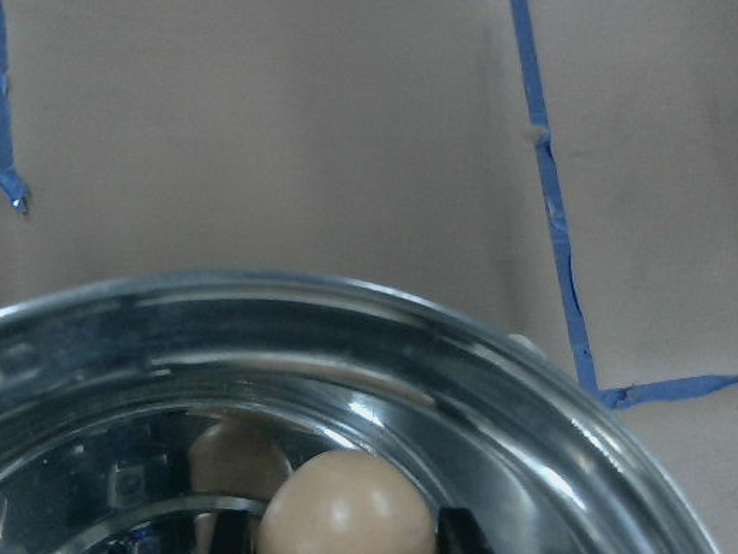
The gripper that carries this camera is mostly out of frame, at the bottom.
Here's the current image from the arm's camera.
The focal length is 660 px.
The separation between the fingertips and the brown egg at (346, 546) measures 3 cm.
